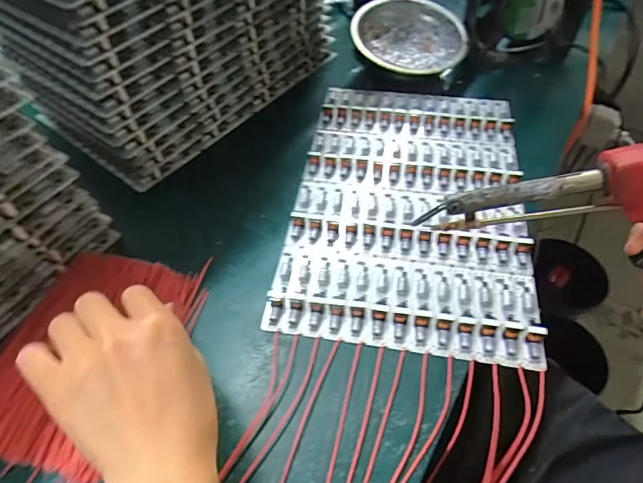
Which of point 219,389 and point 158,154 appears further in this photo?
point 158,154

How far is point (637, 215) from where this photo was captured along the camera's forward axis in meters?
0.234

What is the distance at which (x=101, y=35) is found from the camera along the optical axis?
31.1 cm

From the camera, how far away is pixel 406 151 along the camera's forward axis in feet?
1.323

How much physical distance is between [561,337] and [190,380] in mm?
888

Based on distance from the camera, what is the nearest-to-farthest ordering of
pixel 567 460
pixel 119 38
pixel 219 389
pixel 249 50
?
pixel 219 389
pixel 119 38
pixel 567 460
pixel 249 50

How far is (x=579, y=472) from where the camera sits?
1.174 feet

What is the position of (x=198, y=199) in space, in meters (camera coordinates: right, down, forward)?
(-0.115, -0.039, 0.393)

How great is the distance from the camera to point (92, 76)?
0.325 m

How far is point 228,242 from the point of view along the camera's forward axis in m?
0.356

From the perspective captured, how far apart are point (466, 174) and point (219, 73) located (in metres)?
0.258

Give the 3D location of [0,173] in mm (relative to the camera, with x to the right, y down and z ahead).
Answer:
(-207, -44, 272)

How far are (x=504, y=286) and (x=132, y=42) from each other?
0.344m

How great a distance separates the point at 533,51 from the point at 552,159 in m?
0.128

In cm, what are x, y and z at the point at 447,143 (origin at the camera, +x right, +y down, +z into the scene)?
(12.1, -9.4, 40.5)

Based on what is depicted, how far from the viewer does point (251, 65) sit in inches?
17.80

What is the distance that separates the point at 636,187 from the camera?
0.222 metres

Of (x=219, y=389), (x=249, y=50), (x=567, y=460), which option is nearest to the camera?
(x=219, y=389)

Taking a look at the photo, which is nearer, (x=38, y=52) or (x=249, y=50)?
(x=38, y=52)

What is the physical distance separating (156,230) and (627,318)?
1.113 m

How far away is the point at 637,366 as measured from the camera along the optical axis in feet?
3.201

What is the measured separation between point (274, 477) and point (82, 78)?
321 millimetres

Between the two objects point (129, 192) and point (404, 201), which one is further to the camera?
point (129, 192)
